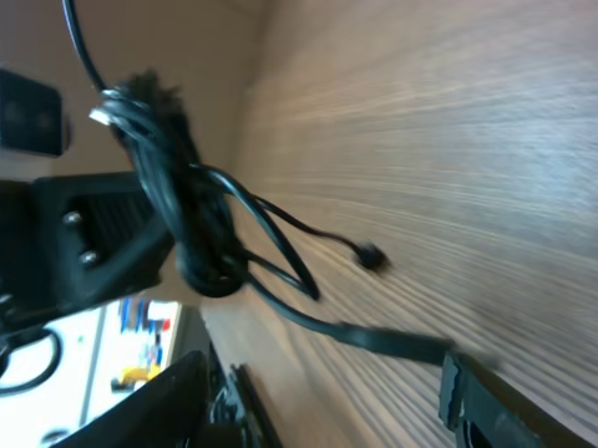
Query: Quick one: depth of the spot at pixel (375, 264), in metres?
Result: 0.325
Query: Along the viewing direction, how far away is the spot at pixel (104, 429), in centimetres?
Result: 6.1
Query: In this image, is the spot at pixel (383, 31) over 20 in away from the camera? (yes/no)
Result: no
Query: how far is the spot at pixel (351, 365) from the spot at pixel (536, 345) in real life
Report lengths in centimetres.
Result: 17.2
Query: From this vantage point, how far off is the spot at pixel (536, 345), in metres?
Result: 0.186
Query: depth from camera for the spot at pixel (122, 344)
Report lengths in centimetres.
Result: 218.4
